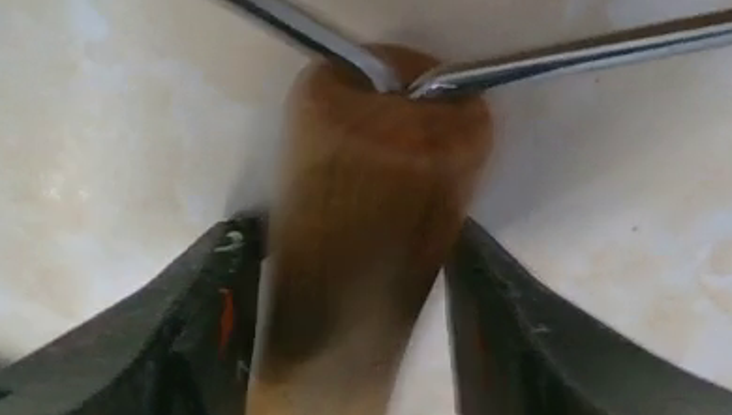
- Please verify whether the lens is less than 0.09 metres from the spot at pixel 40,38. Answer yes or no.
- No.
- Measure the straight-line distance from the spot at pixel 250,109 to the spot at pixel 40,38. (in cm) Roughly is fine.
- 3 centimetres.
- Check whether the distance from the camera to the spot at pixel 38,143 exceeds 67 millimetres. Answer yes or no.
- Yes.
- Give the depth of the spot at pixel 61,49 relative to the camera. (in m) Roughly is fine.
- 0.13 metres.
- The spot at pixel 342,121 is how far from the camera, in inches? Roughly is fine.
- 5 inches.
